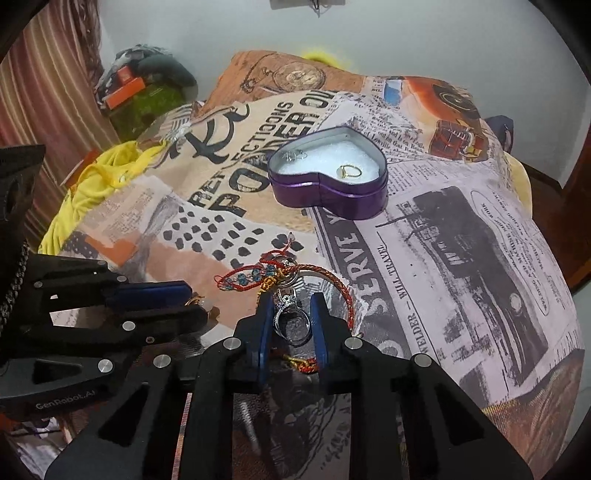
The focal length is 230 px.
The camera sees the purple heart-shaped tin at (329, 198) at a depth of 17 centimeters.
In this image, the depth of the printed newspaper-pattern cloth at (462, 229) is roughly 14 centimeters.
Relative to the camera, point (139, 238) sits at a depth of 16 centimeters.
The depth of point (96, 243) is 15 centimeters.
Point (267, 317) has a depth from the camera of 10 centimeters.
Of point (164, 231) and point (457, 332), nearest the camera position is point (457, 332).
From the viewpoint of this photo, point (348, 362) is 7 centimeters away.
